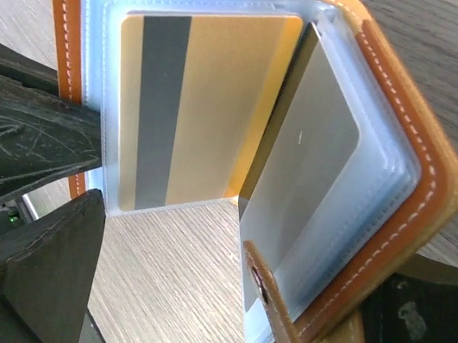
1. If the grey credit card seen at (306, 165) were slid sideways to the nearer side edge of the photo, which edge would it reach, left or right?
right
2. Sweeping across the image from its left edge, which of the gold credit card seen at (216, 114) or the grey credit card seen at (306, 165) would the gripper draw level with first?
the gold credit card
